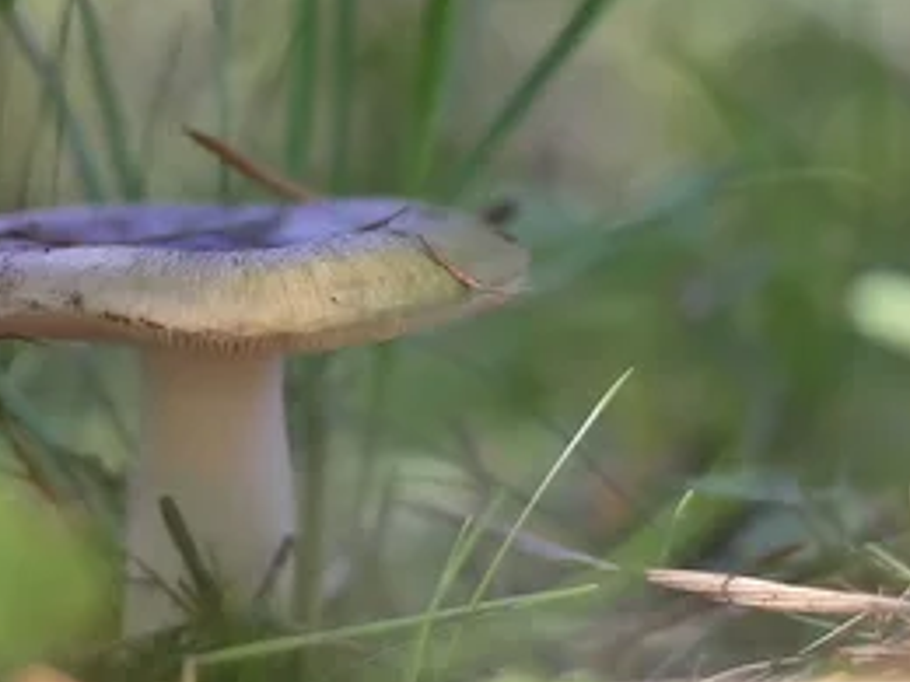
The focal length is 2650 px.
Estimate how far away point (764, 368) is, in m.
0.474
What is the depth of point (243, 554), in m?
0.357
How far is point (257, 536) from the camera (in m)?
0.358
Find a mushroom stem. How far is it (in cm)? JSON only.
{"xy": [208, 480], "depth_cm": 35.7}
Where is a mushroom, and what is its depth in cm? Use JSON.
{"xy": [211, 341], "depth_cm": 32.1}
